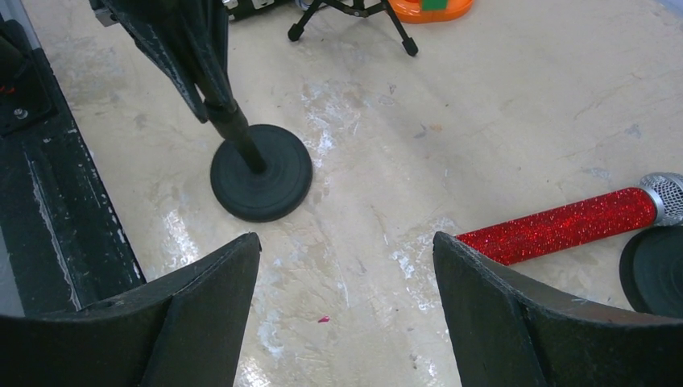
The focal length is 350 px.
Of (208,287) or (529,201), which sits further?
(529,201)

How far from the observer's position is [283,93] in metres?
0.435

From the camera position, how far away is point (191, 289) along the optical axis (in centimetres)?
8.5

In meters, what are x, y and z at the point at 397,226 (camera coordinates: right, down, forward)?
(0.051, 0.029, 0.361)

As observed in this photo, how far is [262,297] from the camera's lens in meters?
0.345

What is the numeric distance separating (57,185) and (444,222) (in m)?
0.442

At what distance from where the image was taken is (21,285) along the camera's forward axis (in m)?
0.356

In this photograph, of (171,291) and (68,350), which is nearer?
(68,350)

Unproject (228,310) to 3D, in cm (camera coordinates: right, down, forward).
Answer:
(-3.8, 3.5, 11.0)

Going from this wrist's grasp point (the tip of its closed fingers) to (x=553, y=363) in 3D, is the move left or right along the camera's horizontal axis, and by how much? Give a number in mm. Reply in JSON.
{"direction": "right", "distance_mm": 39}

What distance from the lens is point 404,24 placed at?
46.3cm

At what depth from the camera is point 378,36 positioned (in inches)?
18.06

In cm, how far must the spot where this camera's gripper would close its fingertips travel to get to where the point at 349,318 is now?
20.3

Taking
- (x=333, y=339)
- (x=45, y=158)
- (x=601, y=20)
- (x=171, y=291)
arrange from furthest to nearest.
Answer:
(x=601, y=20), (x=45, y=158), (x=333, y=339), (x=171, y=291)

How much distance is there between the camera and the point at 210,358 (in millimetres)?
96

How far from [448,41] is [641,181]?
267 millimetres

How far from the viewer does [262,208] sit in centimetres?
36.9

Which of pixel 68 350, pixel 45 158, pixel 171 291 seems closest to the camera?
pixel 68 350

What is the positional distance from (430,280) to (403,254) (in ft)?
0.116

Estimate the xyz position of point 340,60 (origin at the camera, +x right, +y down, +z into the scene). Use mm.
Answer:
(-10, -176, 448)

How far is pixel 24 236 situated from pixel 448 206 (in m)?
0.459

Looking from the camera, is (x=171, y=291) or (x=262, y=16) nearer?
(x=171, y=291)

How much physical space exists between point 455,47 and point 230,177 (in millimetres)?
321

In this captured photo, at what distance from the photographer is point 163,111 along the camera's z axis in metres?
0.437

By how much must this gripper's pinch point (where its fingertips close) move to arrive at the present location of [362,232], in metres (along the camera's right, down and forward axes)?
(0.017, 0.009, 0.213)

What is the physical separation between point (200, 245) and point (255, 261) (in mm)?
256

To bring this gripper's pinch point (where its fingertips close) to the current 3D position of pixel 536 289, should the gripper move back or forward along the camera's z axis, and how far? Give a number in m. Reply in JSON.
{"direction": "back", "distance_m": 0.062}
